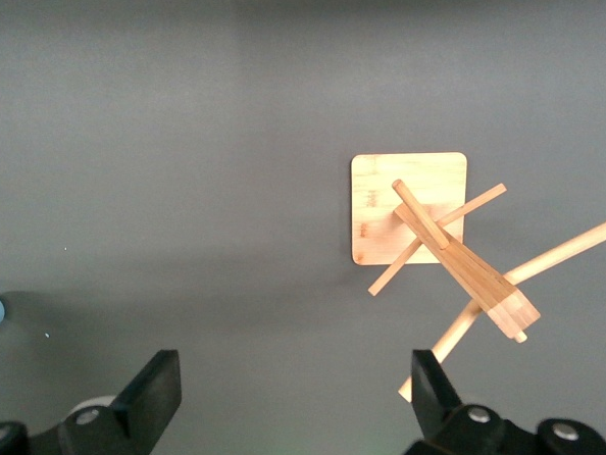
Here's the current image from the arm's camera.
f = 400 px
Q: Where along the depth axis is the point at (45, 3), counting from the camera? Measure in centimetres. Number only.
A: 52.6
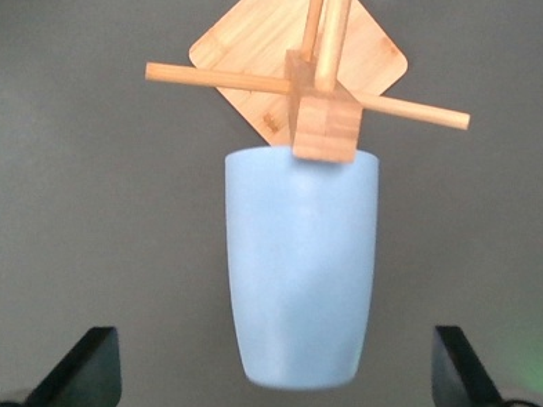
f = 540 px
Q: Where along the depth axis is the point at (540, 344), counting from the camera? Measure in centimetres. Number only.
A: 62.7
